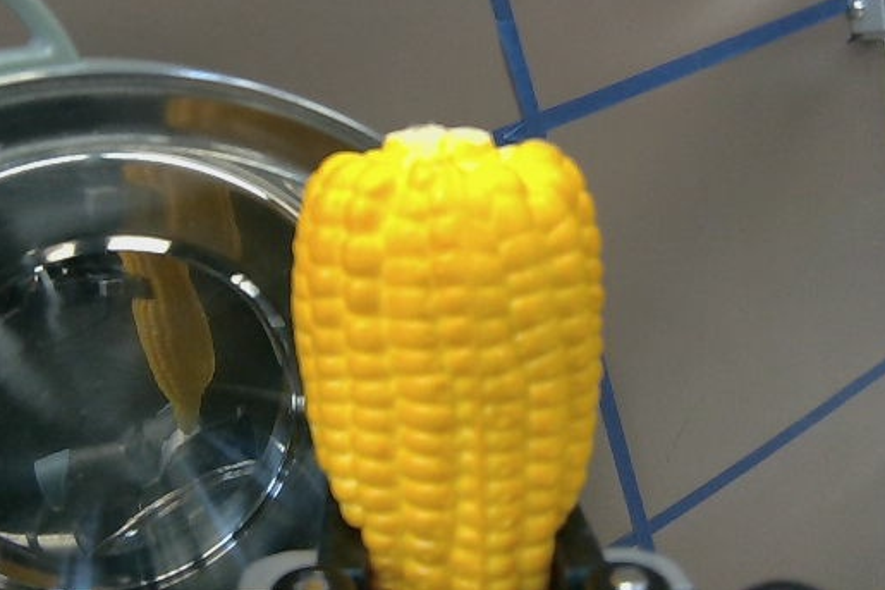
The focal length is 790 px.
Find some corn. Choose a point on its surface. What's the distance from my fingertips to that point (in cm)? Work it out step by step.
Where the fingertips would meet: pixel (444, 517), depth ≈ 16.0 cm
Corn: pixel (449, 272), depth ≈ 11.0 cm
Ahead = object depth - fingertip depth = 11.0 - 16.0 = -5.0 cm
Right of the fingertips ≈ -0.3 cm
Down from the fingertips ≈ -5.2 cm
Total distance = sqrt(ahead^2 + right^2 + down^2) = sqrt((-5.0)^2 + (-0.3)^2 + (-5.2)^2) = 7.2 cm
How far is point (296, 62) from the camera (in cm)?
32.7
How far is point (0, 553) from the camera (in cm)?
27.9
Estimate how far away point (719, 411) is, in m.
0.46
